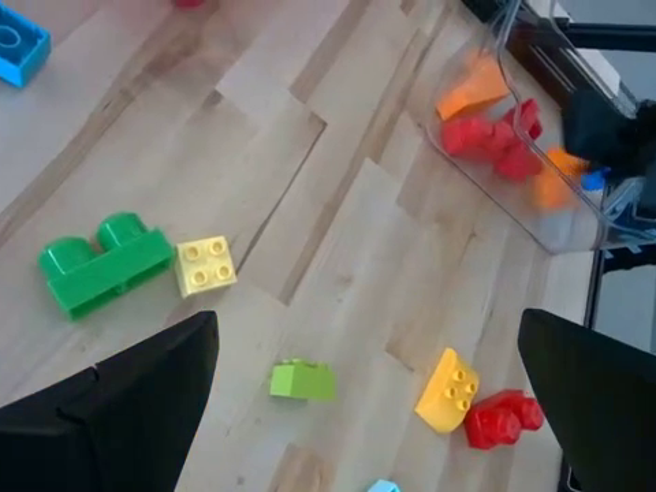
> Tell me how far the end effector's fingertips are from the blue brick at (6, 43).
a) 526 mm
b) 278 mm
b)
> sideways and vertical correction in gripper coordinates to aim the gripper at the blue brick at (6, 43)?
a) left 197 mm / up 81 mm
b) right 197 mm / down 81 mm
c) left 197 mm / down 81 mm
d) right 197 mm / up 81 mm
a)
